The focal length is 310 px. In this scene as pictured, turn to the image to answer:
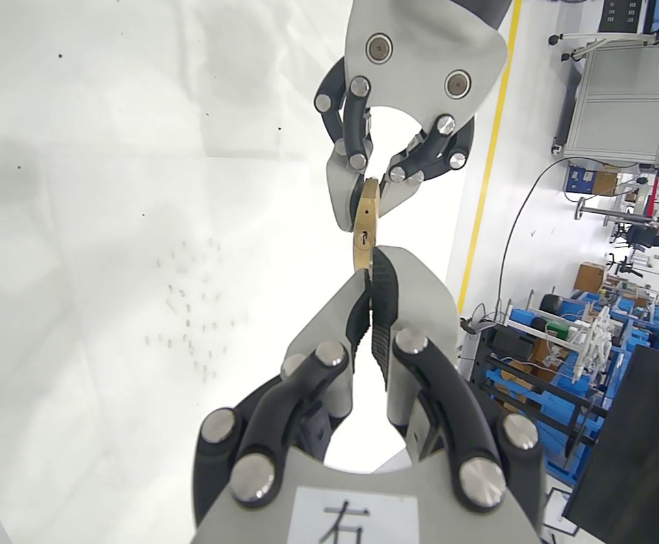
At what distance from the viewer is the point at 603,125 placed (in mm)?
2394

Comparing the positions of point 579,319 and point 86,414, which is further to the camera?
point 579,319

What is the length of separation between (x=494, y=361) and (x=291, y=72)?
2618 mm

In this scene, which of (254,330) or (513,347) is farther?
(513,347)

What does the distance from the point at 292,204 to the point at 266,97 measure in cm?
9.9

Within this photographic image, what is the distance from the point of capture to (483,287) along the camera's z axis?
2504mm

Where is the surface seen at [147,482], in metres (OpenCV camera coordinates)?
(-0.186, 0.215, 0.314)

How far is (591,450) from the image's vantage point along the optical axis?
2021 millimetres

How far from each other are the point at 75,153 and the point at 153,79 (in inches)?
2.99

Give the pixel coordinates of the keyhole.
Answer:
(363,239)

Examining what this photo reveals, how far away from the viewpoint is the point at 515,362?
2574 millimetres

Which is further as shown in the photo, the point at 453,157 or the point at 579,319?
the point at 579,319

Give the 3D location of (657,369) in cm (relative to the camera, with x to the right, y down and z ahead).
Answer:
(191.8, 57.6, 155.3)

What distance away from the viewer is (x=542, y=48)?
2056mm

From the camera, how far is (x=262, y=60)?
0.859 feet

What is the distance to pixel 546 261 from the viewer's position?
346.6 centimetres

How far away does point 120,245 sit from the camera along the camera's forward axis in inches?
9.50

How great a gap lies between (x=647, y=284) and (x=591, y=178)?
4.516m
